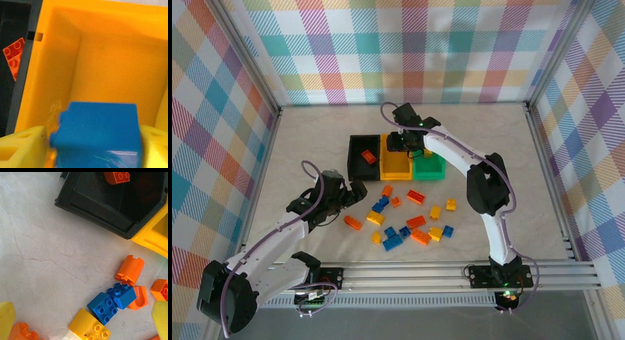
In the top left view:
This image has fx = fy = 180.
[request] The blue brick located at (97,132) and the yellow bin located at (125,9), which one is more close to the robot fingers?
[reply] the blue brick
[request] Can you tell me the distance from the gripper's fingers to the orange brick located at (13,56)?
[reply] 6.2 in
